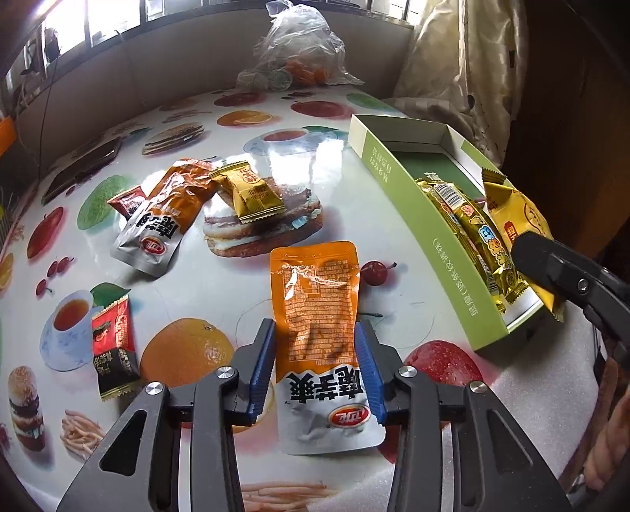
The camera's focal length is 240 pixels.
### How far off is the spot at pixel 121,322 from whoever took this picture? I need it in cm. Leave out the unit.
11.3

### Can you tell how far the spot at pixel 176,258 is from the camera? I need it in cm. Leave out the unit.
15.3

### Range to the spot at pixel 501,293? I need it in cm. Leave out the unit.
13.9

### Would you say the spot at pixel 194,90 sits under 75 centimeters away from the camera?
Yep

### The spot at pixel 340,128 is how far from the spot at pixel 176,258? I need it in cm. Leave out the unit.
25.1

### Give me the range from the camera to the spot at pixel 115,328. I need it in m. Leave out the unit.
0.108

